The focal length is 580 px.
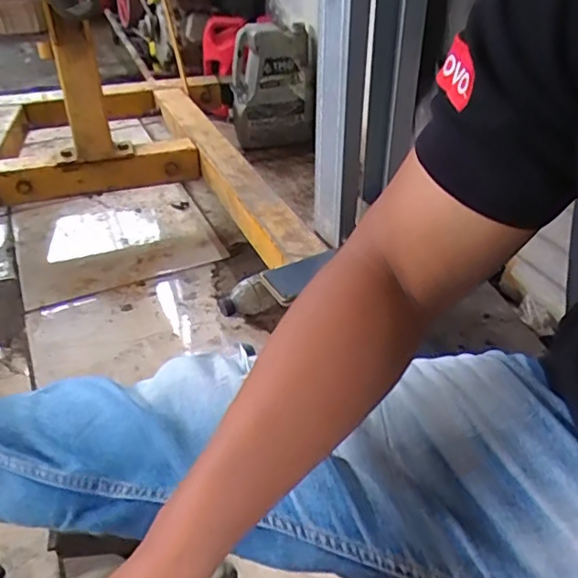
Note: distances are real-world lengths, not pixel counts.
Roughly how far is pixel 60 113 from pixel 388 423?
52.41 inches

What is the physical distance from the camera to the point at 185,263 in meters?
1.182

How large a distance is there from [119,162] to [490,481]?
98.9 centimetres

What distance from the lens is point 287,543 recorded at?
42.6 cm

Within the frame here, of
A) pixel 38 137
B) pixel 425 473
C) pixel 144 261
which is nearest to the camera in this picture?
pixel 425 473

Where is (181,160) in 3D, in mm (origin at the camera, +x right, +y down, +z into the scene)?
(-227, -271, 1224)

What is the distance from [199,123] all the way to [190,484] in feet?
3.536

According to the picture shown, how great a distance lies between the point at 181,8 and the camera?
1.584 meters

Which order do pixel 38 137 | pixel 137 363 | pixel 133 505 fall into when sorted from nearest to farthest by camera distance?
pixel 133 505 < pixel 137 363 < pixel 38 137

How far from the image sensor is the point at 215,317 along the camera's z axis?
105.5 centimetres

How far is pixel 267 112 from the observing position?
150.2 cm

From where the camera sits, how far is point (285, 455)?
13.92 inches

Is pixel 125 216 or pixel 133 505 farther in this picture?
pixel 125 216

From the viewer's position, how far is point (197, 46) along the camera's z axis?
1624 millimetres

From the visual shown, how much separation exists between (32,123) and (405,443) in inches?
51.27

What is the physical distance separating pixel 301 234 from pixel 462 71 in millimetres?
639

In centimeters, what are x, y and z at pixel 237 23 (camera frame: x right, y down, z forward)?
(-14.2, -72.9, 159.4)

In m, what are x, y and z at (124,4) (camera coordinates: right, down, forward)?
(-0.569, -0.988, 2.014)

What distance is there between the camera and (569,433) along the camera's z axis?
37.6 cm

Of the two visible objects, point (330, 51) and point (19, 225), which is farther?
point (19, 225)

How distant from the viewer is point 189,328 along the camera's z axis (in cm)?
101.4

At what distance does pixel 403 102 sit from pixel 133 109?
86.5 centimetres
